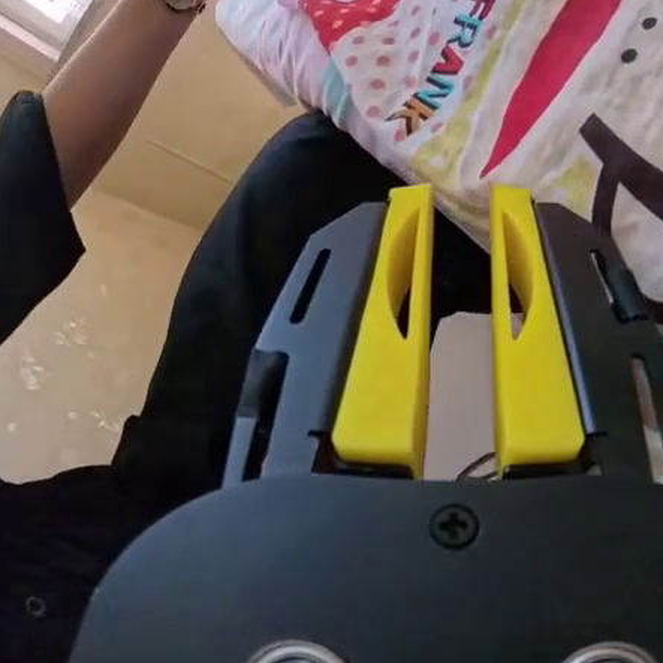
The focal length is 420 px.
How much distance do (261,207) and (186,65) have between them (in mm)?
1054

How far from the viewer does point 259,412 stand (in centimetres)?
7.8

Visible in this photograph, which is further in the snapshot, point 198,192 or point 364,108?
point 198,192

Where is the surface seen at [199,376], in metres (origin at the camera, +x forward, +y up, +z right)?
(0.293, -0.033, -0.090)

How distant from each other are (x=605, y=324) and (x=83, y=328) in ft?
3.415

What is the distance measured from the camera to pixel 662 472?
5.4 centimetres

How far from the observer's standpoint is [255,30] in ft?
1.501

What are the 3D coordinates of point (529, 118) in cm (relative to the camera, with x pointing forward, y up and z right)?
(14.3, 8.6, 8.0)

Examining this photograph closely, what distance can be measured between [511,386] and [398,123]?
180 millimetres

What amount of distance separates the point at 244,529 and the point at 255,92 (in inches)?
52.13

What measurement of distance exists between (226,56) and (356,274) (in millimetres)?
1262

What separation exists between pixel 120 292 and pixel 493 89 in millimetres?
1097

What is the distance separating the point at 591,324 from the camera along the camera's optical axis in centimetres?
7.0

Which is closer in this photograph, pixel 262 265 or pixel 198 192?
pixel 262 265

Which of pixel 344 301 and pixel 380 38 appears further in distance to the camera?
pixel 380 38

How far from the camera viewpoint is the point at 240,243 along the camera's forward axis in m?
0.304

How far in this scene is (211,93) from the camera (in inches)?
44.03

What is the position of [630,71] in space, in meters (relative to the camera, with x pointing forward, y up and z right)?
(0.107, 0.094, 0.111)

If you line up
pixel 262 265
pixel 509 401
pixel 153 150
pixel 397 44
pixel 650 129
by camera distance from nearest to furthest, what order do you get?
pixel 509 401, pixel 650 129, pixel 397 44, pixel 262 265, pixel 153 150

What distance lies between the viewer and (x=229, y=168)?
131.2 cm

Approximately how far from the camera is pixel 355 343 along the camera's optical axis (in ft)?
0.269

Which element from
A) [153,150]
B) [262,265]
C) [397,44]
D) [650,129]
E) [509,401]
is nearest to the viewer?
[509,401]

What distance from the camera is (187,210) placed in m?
1.392
